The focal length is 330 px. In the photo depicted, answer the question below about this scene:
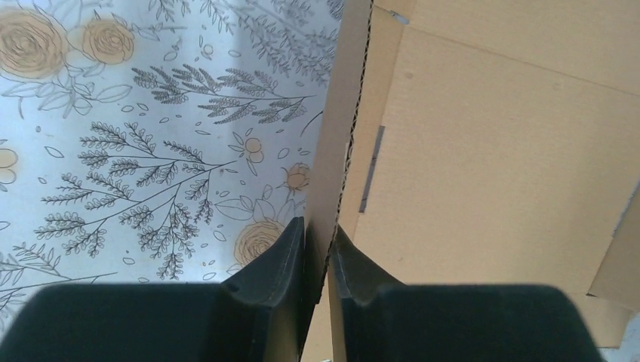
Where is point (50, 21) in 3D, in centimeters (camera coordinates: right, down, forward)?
(-15.4, -9.3, 18.3)

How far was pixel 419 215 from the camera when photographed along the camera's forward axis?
0.837 feet

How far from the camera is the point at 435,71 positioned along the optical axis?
0.236m

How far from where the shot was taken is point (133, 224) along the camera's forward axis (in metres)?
0.201

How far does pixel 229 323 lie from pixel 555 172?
33.2cm

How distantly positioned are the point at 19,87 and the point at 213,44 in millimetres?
109

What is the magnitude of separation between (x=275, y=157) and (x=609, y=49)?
308mm

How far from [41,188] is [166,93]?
3.54 inches

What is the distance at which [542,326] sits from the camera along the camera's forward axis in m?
0.032

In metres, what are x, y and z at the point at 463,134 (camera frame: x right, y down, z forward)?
(0.111, -0.039, 0.253)

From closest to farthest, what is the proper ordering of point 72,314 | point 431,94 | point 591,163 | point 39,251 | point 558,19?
point 72,314
point 39,251
point 431,94
point 558,19
point 591,163

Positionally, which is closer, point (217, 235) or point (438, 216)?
point (217, 235)

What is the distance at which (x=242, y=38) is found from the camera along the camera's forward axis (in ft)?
0.701

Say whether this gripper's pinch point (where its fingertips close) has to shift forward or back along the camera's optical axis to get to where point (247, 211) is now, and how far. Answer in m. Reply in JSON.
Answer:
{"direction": "forward", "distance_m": 0.072}

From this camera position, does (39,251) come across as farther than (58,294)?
Yes

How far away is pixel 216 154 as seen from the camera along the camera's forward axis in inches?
8.40

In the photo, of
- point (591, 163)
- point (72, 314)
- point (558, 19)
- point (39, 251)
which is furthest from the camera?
point (591, 163)

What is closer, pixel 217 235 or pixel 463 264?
pixel 217 235

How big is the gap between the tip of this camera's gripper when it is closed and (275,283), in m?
0.072

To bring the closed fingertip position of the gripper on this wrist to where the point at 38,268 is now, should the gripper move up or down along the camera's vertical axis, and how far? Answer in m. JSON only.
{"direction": "down", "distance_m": 0.030}

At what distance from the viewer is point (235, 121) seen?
0.215m

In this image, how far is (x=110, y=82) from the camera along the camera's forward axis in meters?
0.193

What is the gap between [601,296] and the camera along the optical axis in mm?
322

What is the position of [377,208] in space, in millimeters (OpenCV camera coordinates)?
(42, 18, 245)

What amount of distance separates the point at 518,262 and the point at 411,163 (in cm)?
14.6

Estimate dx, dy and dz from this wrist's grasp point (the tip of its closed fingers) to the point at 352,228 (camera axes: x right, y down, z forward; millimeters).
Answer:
(25, 14, 92)

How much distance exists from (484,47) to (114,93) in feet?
0.850
